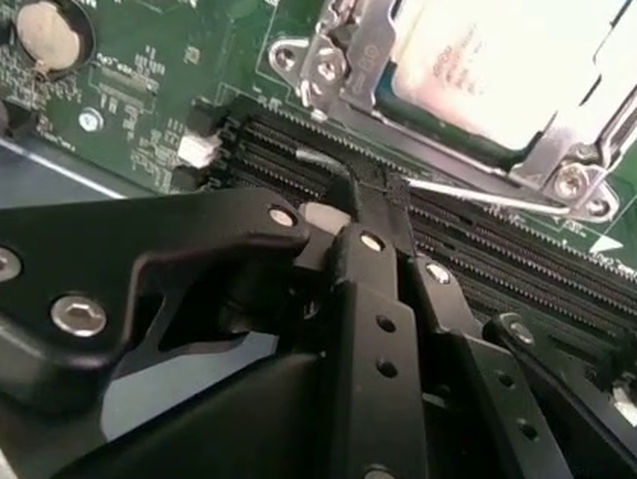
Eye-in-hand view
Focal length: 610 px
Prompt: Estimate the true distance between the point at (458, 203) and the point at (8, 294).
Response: 5.1 inches

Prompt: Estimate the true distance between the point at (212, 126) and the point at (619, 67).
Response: 3.9 inches

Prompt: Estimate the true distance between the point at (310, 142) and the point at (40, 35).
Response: 3.3 inches

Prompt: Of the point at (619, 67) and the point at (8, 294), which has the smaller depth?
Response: the point at (8, 294)

